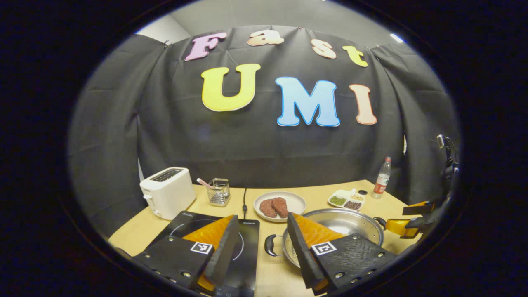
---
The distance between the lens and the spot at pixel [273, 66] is 59.9 cm.
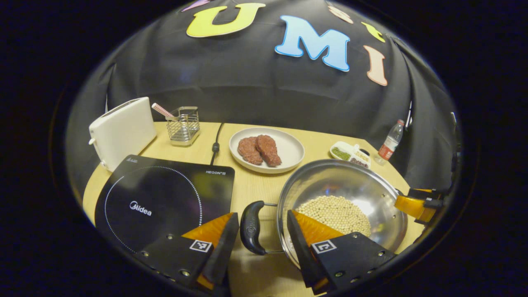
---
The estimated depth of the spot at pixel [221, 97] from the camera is 48.6 cm.
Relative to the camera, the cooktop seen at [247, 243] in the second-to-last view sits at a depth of 26.7 cm.
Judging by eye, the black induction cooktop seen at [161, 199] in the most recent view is 14.7 cm from the camera.
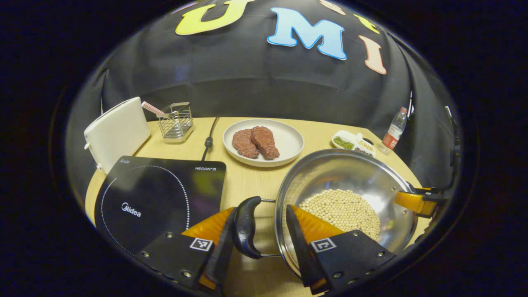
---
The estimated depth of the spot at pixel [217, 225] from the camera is 9.7 cm.
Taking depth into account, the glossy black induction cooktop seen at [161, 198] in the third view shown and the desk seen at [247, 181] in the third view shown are 16.7 cm apart.
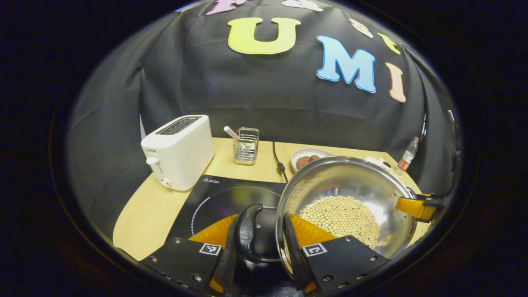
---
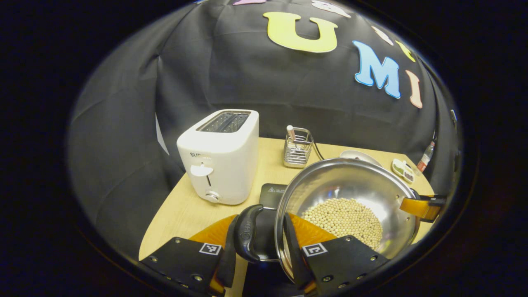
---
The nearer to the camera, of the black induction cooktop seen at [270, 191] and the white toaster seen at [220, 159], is the white toaster.
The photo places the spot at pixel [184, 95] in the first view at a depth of 61.0 cm.
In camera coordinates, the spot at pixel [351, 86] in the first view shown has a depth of 60.6 cm.
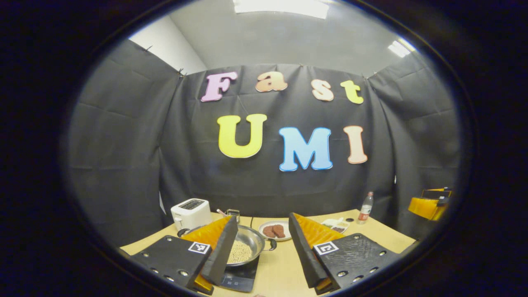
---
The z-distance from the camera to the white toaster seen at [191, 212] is 48.0 cm.
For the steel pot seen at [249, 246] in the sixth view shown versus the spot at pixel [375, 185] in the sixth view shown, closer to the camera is the steel pot seen at [249, 246] in the sixth view shown.
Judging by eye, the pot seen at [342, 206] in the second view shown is 21.9 cm from the camera.
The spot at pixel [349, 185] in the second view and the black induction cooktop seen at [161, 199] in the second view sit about 36.5 cm from each other.
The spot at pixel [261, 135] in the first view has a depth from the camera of 68.8 cm.
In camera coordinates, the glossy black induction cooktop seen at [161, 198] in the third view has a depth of 13.7 cm.
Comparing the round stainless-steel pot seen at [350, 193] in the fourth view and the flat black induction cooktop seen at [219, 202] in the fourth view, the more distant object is the flat black induction cooktop.
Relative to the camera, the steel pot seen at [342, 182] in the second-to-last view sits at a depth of 22.0 cm.
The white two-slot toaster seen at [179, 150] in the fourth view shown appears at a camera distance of 27.4 cm.
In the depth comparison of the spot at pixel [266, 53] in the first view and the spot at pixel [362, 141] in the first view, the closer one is the spot at pixel [266, 53] in the first view.
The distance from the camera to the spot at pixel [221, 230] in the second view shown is 9.9 cm.
